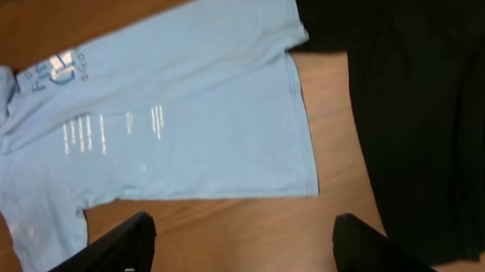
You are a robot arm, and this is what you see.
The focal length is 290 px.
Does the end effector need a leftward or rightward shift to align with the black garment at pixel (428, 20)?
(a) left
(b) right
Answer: b
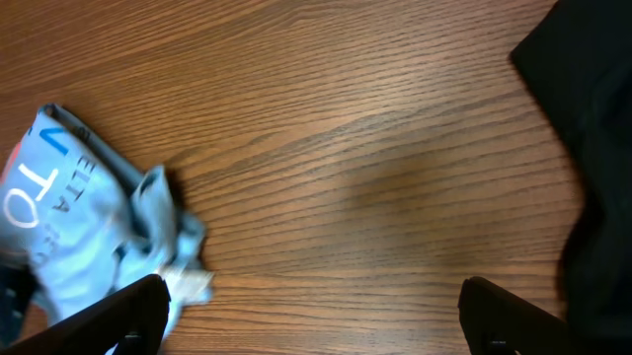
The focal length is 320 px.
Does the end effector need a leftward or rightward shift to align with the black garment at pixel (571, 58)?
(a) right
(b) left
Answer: a
